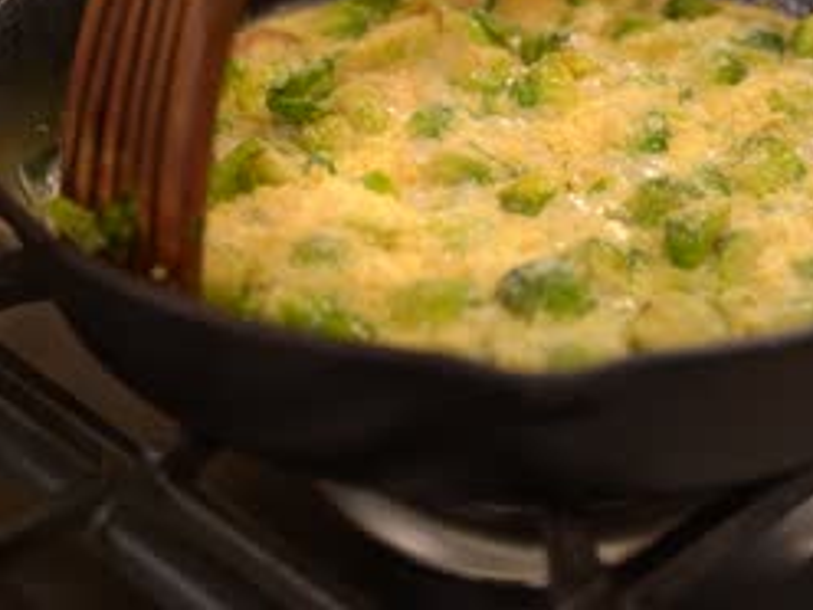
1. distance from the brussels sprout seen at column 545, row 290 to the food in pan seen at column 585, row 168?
The distance separating the brussels sprout seen at column 545, row 290 and the food in pan seen at column 585, row 168 is roughly 0.097 m.
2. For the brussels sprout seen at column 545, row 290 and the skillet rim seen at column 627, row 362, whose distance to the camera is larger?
As for the brussels sprout seen at column 545, row 290 and the skillet rim seen at column 627, row 362, the farther away is the brussels sprout.
